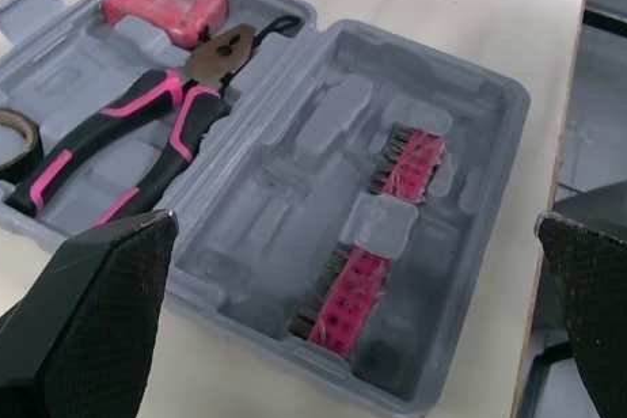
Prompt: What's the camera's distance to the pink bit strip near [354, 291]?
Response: Depth: 8.4 inches.

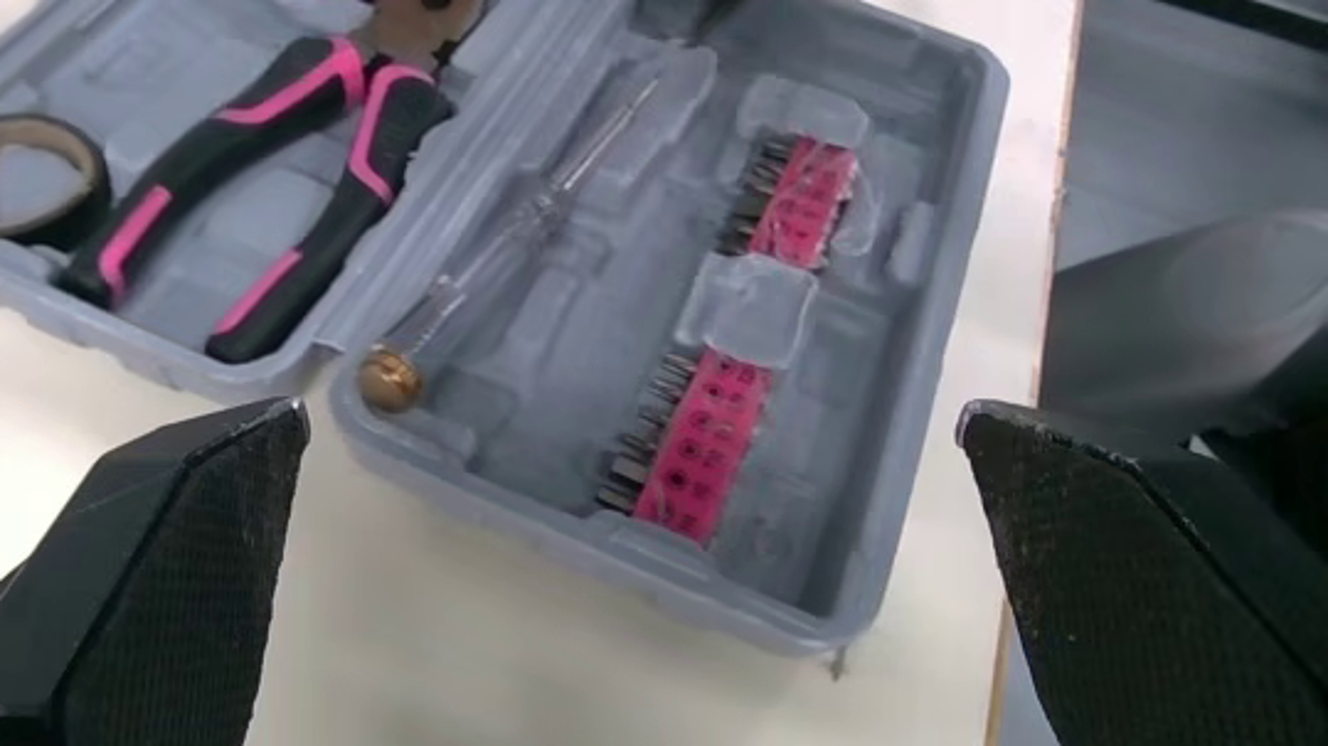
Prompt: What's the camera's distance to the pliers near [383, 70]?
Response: Depth: 10.3 inches.

